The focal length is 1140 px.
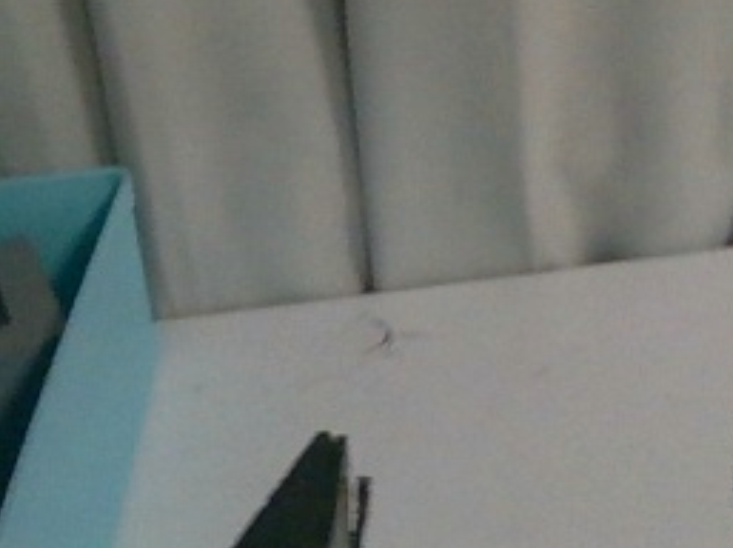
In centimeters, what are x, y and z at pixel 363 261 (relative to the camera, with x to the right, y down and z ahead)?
(-0.1, -0.7, 59.9)

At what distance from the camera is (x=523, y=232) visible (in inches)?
22.93

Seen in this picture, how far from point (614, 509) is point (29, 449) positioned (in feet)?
0.76

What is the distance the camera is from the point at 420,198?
568mm

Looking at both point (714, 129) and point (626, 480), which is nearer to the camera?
point (626, 480)

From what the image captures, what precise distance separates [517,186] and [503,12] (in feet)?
0.32

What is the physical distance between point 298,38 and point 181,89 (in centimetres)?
5.9

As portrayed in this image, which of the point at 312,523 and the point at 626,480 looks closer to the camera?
the point at 312,523

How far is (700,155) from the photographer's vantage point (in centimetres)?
56.9

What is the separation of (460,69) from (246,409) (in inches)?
7.40

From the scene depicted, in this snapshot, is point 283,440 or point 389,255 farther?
point 389,255

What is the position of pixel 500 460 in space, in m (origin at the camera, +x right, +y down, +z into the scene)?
(0.058, 0.080, 0.496)

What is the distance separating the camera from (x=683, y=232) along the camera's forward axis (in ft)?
1.95

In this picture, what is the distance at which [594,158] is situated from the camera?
22.35 inches

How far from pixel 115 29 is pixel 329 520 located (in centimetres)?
44.2

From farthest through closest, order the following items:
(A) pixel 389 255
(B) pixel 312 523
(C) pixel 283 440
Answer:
(A) pixel 389 255 → (C) pixel 283 440 → (B) pixel 312 523

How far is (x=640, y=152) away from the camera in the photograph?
1.857ft

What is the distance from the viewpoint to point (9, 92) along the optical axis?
0.52 meters

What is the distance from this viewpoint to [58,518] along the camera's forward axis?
0.41m

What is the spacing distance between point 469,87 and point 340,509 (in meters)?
0.45

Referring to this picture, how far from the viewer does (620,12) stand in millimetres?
519

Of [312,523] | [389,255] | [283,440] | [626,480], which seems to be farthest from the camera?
[389,255]

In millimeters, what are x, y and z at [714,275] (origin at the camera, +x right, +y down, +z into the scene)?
(180, 0, 582)
